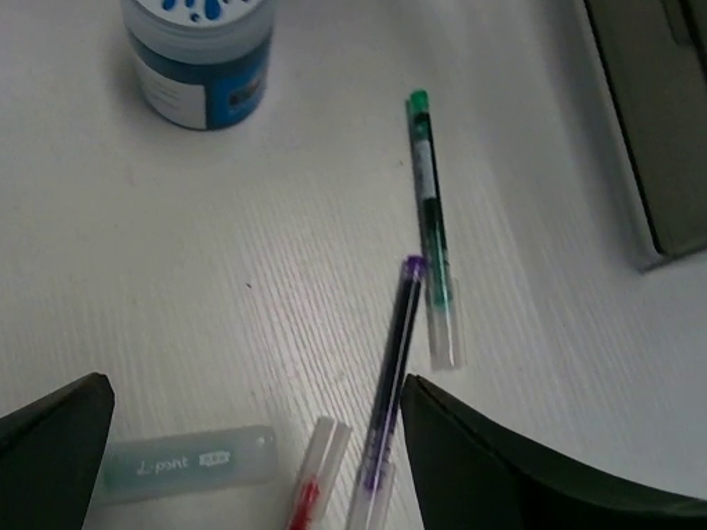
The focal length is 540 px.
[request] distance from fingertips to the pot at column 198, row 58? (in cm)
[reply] 14.2 cm in a straight line.
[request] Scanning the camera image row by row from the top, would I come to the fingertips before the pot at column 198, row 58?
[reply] No.
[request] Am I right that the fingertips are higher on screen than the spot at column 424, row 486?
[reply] Yes.
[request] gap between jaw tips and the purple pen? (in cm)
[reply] I estimate 11.4 cm.
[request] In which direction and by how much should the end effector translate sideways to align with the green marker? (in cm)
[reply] Estimate: 8.0 cm to the right.
